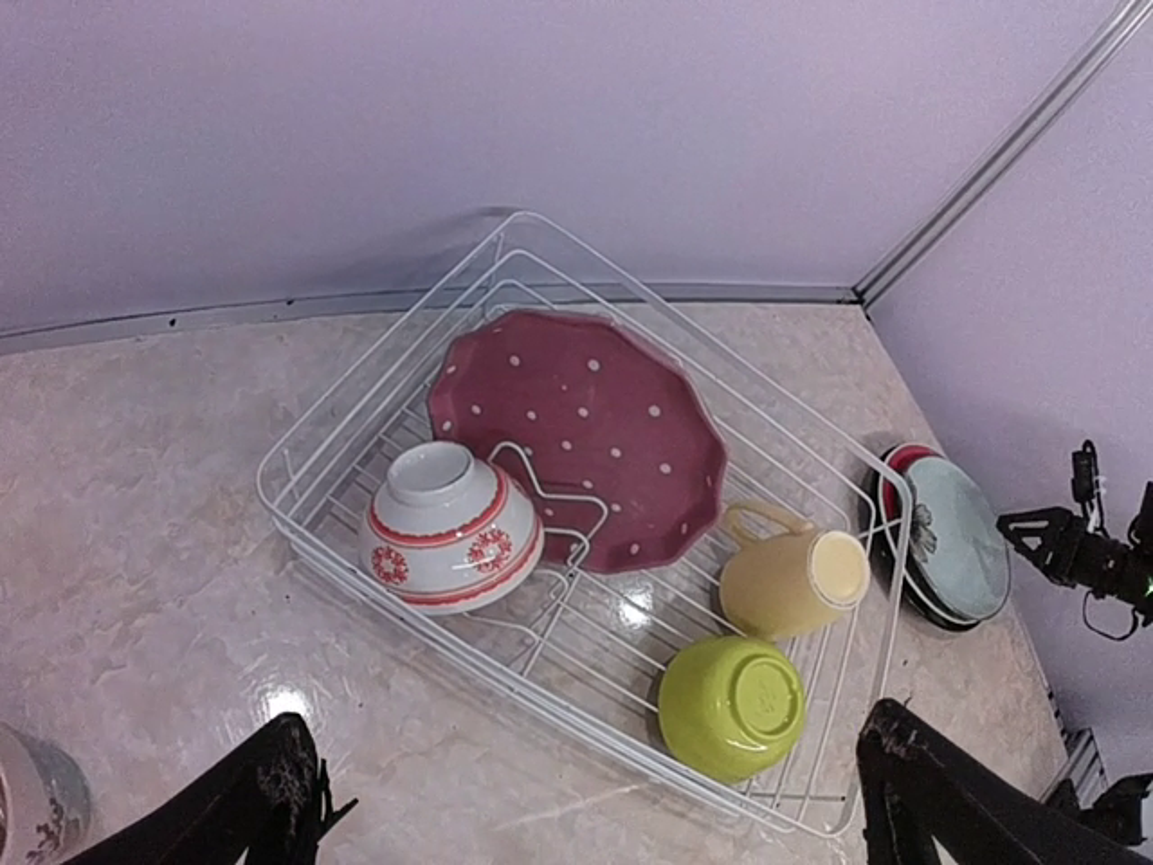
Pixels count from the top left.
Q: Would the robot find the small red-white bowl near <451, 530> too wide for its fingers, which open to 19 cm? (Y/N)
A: N
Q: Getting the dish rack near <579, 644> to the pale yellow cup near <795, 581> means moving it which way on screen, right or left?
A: right
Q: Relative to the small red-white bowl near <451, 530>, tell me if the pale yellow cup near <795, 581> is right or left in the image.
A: right
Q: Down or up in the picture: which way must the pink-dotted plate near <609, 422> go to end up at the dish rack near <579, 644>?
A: down
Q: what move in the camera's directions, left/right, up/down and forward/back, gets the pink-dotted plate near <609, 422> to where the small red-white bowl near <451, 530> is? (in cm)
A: left: 8.5 / down: 5.7 / back: 5.3
